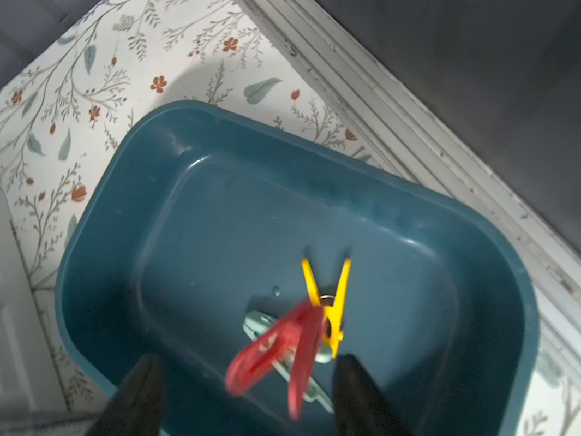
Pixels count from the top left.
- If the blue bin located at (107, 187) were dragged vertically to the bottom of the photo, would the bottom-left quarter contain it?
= yes
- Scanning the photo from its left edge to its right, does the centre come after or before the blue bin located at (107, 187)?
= after
